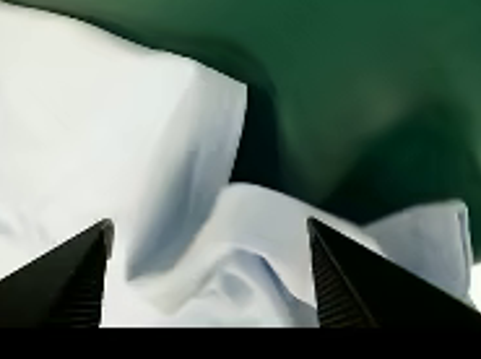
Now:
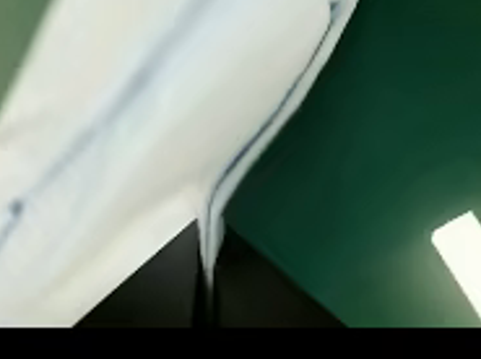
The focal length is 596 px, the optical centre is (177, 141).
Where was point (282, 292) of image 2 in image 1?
on the gripper
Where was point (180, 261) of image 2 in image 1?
on the gripper
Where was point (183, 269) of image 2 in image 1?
on the gripper
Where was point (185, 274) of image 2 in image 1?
on the gripper
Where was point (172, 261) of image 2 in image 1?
on the gripper
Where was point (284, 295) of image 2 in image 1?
on the gripper
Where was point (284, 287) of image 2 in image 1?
on the gripper
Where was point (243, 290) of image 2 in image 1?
on the gripper
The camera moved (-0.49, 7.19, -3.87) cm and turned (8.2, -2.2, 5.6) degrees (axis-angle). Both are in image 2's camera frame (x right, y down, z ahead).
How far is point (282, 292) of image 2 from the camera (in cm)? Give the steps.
Same point in image 1: it moves with the camera, so can't triangulate
Depth by eye: about 11.8 cm
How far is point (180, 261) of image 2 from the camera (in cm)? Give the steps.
Same point in image 1: it moves with the camera, so can't triangulate
Depth by eye: about 13.5 cm
